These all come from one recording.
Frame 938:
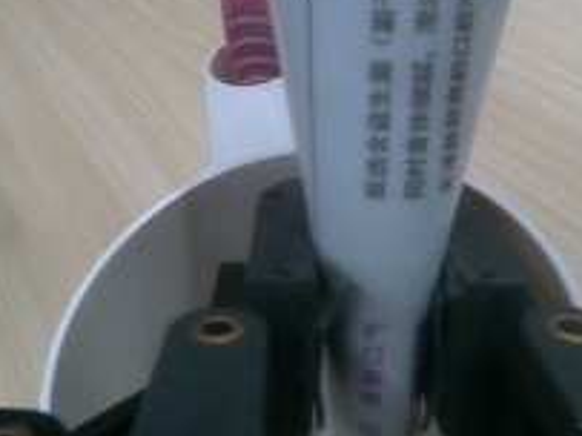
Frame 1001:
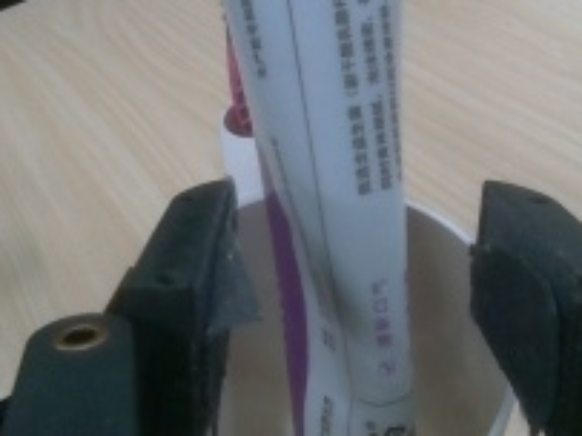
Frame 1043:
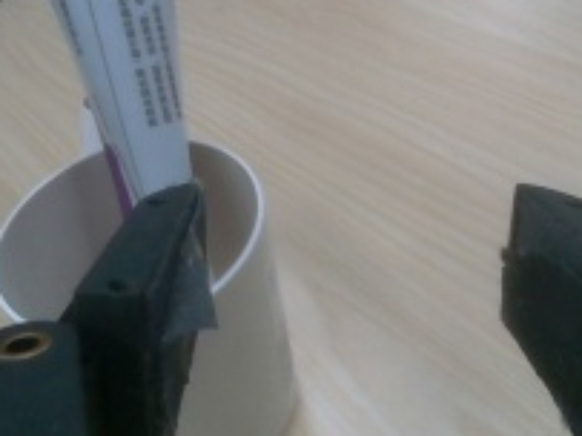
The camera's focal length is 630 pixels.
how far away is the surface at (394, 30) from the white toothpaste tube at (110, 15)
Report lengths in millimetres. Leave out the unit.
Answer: 299
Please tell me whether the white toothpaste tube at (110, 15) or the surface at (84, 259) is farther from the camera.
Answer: surface at (84, 259)
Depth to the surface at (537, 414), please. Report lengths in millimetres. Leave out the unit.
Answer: 221
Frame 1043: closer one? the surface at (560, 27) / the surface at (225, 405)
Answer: surface at (225, 405)
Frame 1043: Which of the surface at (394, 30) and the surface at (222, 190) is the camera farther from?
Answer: surface at (394, 30)
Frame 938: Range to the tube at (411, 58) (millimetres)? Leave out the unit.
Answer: 58
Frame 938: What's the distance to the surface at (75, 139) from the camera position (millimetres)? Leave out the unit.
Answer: 283
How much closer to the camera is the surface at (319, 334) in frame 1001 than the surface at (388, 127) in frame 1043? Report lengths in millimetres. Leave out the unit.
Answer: 221
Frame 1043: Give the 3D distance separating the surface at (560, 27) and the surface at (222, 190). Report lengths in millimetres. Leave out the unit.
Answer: 304
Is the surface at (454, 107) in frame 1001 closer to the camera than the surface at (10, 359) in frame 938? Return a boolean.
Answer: False
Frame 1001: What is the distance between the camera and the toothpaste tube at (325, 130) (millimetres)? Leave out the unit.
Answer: 102
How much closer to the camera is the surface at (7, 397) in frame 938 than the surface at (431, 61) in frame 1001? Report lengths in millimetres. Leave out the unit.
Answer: 136
